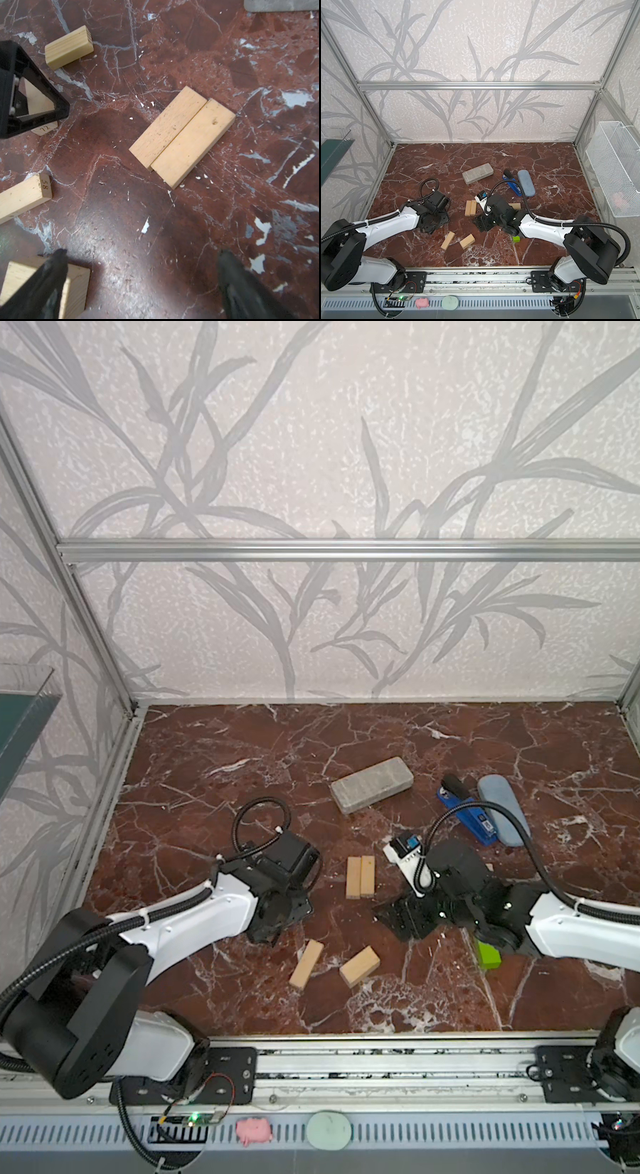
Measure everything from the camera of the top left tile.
Question: Horizontal and vertical move so the jaws point at the block near (76, 287)?
Answer: The lateral and vertical move bringing the gripper in line with the block near (76, 287) is 0.047 m left and 0.071 m down.

Question: How far ahead of the fingertips is the block near (76, 287), measured along the gripper's pointing direction?
Answer: In the gripper's forward direction, the gap from the tips to the block near (76, 287) measures 0.028 m.

